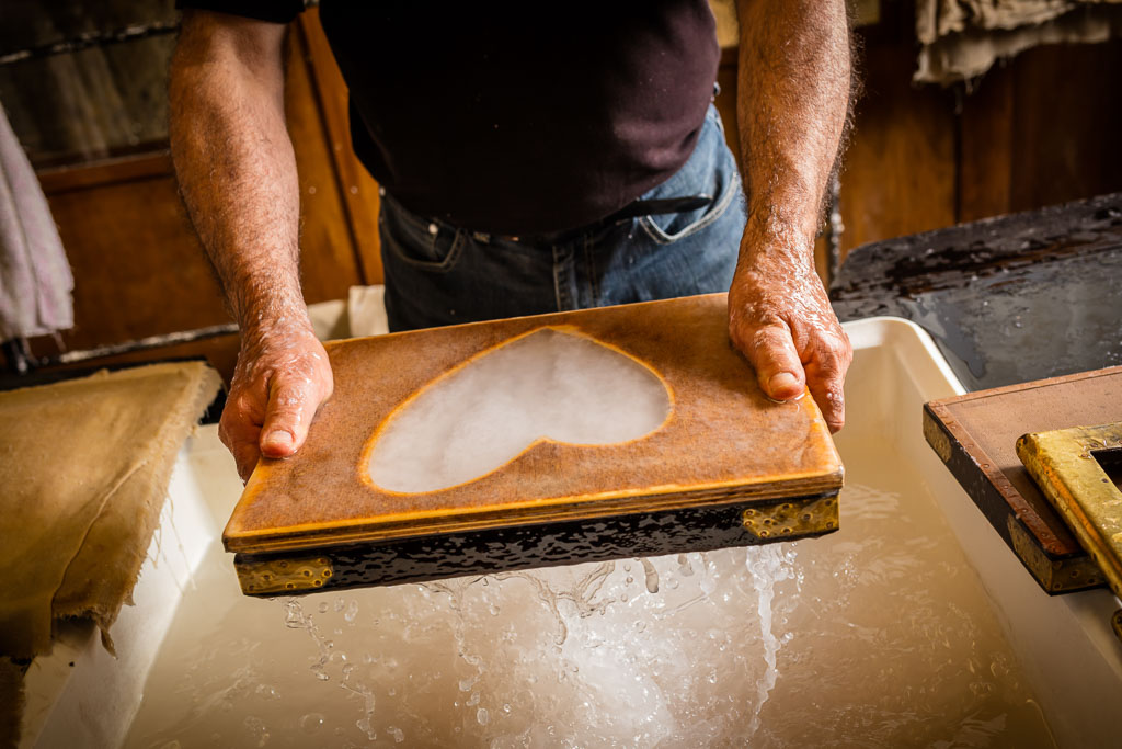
Q: Okay, and how long is the papermaking mould located at 546,483?
A: 394 millimetres.
Q: If I drew a straight line from the belt located at 629,215 to the papermaking mould located at 546,483, how long would it be?
A: 372 millimetres.
